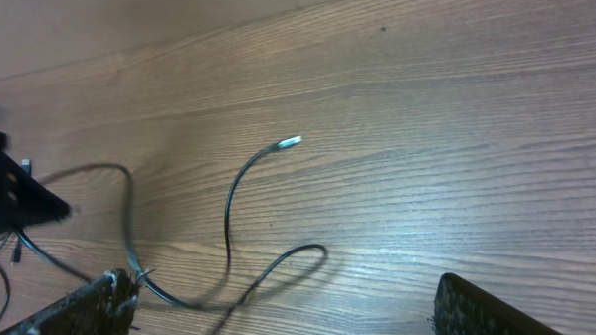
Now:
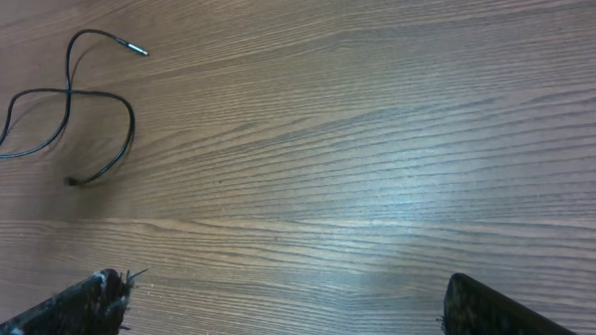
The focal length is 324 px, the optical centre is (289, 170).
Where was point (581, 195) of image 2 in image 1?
[567, 231]
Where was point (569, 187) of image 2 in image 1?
[556, 224]
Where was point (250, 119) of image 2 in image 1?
[271, 155]
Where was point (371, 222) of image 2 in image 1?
[379, 250]
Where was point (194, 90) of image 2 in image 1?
[222, 128]
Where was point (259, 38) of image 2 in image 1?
[282, 85]
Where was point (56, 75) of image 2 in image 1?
[97, 109]
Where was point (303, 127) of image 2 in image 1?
[319, 163]
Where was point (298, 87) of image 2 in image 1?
[316, 129]
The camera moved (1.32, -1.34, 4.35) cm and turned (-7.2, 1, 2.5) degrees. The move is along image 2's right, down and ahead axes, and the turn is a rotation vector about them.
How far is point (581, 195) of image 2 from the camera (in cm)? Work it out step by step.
In image 1: (567, 231)
Lens distortion: small
Corrected for the turn = (567, 231) rotated by (7.2, -1, -2.5) degrees = (555, 177)
Shift in x = 555 − 581 = -26 px
Pixels from centre = 555 − 289 = 266 px
Depth = (focal length × move right − pixels from centre × move ahead) ÷ shift = (324 × 1.32 − 266 × 4.35) ÷ (-26) = (427.68 − 1157.1) ÷ (-26) = -729.42 ÷ (-26) = 28.1 cm
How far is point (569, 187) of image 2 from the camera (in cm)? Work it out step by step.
In image 1: (556, 224)
Lens distortion: small
Corrected for the turn = (556, 224) rotated by (7.2, -1, -2.5) degrees = (545, 171)
Shift in x = 545 − 569 = -24 px
Pixels from centre = 545 − 289 = 256 px
Depth = (focal length × move right − pixels from centre × move ahead) ÷ shift = (324 × 1.32 − 256 × 4.35) ÷ (-24) = (427.68 − 1113.6) ÷ (-24) = -685.92 ÷ (-24) = 28.6 cm
